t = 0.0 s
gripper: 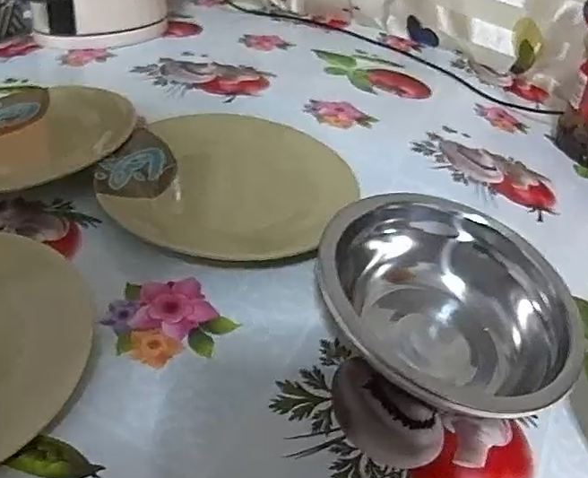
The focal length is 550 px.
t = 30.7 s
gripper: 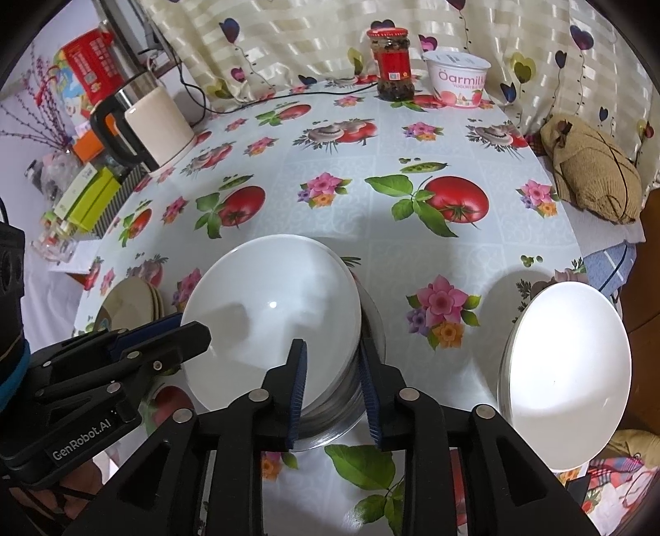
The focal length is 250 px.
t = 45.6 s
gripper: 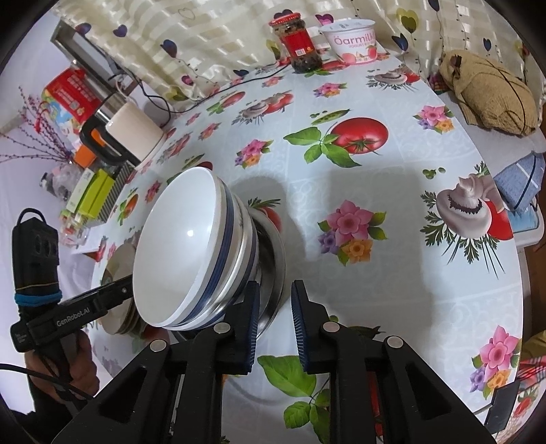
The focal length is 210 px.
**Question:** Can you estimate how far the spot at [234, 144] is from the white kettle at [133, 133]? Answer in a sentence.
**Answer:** The straight-line distance between the white kettle at [133, 133] and the spot at [234, 144] is 14.3 inches.

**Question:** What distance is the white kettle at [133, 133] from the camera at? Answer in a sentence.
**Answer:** The white kettle at [133, 133] lies at roughly 16.9 inches from the camera.

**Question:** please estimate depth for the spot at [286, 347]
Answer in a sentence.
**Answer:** The distance from the camera to the spot at [286, 347] is 5.8 inches.

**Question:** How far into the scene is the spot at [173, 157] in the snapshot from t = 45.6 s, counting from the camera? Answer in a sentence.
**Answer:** From the look of it, the spot at [173, 157] in the snapshot from t = 45.6 s is 15.9 inches from the camera.

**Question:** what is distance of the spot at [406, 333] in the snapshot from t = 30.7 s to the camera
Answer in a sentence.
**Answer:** Measured from the camera, the spot at [406, 333] in the snapshot from t = 30.7 s is 6.9 inches away.

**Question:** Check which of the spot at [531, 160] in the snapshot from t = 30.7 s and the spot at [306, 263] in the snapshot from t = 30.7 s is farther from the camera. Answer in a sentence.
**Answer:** Of the spot at [531, 160] in the snapshot from t = 30.7 s and the spot at [306, 263] in the snapshot from t = 30.7 s, the more remote from the camera is the spot at [531, 160] in the snapshot from t = 30.7 s.

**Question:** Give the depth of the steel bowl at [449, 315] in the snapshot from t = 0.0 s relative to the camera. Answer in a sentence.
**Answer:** Measured from the camera, the steel bowl at [449, 315] in the snapshot from t = 0.0 s is 10.9 inches away.

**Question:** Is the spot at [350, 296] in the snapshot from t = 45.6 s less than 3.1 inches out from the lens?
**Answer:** nope

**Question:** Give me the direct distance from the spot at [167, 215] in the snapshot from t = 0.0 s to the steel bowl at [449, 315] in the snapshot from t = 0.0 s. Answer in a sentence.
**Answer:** A string stretched from the spot at [167, 215] in the snapshot from t = 0.0 s to the steel bowl at [449, 315] in the snapshot from t = 0.0 s would measure 6.1 inches.

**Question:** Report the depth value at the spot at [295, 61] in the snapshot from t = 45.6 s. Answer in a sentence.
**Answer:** From the lens, the spot at [295, 61] in the snapshot from t = 45.6 s is about 12.6 inches away.

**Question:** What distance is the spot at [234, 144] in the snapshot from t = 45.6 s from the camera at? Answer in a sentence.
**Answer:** The distance between the lens and the spot at [234, 144] in the snapshot from t = 45.6 s is 12.0 inches.

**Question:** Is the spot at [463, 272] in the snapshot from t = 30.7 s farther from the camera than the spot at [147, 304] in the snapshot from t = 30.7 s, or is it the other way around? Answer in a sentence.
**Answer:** Of the spot at [463, 272] in the snapshot from t = 30.7 s and the spot at [147, 304] in the snapshot from t = 30.7 s, the one sitting further away is the spot at [147, 304] in the snapshot from t = 30.7 s.

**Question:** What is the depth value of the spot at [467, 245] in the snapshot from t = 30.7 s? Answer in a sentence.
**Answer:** The spot at [467, 245] in the snapshot from t = 30.7 s lies at roughly 7.6 inches from the camera.

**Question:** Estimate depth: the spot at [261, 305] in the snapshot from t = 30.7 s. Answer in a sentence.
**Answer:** From where the picture was taken, the spot at [261, 305] in the snapshot from t = 30.7 s is about 6.8 inches away.

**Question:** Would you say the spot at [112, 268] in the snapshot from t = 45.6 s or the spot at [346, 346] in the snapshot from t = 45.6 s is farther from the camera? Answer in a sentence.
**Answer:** Of the spot at [112, 268] in the snapshot from t = 45.6 s and the spot at [346, 346] in the snapshot from t = 45.6 s, the camera is farther from the spot at [112, 268] in the snapshot from t = 45.6 s.

